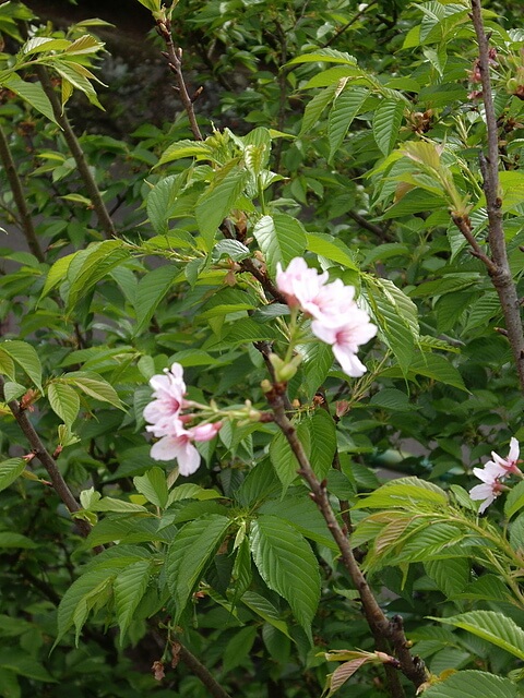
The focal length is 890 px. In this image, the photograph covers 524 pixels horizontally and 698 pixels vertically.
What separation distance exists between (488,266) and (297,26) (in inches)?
62.9

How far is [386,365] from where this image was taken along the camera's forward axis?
1427 millimetres

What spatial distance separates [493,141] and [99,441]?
155 cm

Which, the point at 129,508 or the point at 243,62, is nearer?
the point at 129,508

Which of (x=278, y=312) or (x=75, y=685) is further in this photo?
(x=75, y=685)

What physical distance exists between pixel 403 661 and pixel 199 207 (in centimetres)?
50

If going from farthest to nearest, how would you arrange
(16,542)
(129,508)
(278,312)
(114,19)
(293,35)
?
(114,19) → (293,35) → (16,542) → (129,508) → (278,312)

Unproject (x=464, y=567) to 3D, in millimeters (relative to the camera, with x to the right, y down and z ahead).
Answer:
(233, 252, 1023)

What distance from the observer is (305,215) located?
378 centimetres

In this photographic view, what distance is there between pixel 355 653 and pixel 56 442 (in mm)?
1539

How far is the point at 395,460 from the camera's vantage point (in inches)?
120

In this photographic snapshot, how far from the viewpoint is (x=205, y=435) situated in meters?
0.69

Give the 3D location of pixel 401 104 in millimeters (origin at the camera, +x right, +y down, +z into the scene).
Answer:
(197, -347, 1257)

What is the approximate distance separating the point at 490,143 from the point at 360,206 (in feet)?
4.83

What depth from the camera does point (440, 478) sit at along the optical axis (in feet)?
7.39

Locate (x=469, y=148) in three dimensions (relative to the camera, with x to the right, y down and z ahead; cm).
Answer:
(32, -31, 139)

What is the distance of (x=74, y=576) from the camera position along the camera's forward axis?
2.58m

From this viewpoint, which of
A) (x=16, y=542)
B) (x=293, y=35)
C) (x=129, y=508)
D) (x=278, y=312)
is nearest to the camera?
(x=278, y=312)

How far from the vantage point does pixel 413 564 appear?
143cm

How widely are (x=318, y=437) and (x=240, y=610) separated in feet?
2.48

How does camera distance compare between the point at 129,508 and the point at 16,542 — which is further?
the point at 16,542

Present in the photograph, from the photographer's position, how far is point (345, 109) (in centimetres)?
129

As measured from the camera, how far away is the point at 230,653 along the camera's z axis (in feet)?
5.75
